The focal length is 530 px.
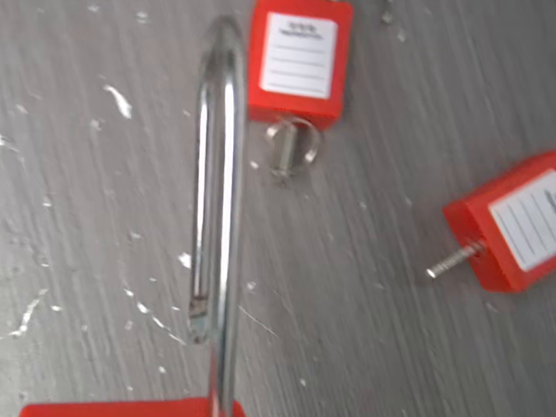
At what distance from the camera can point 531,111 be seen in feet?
0.886

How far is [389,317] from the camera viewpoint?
0.249 m

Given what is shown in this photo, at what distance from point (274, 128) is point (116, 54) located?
0.254 ft

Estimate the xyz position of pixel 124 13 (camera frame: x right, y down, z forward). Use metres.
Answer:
(-0.071, -0.083, 0.232)

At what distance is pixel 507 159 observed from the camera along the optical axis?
266mm

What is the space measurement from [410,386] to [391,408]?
0.012 metres

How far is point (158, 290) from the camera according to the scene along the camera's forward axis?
8.90 inches

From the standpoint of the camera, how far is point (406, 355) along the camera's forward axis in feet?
0.818

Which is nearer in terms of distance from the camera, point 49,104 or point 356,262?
point 49,104

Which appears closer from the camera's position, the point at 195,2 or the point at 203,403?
the point at 203,403

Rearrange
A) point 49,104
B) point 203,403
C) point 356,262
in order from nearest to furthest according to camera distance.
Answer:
point 203,403 < point 49,104 < point 356,262

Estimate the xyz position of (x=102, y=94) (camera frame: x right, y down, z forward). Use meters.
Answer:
(-0.080, -0.048, 0.227)

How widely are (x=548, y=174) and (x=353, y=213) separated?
0.073 metres

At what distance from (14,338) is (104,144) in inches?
3.57

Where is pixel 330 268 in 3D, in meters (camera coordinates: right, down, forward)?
(0.019, 0.025, 0.244)

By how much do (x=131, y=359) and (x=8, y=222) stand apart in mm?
80

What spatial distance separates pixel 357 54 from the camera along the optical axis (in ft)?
0.835

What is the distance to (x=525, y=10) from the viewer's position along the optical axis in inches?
10.74

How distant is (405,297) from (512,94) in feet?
0.315

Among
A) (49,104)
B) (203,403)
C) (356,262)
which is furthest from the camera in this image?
(356,262)

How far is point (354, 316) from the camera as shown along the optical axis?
245 millimetres

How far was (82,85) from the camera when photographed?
0.739ft
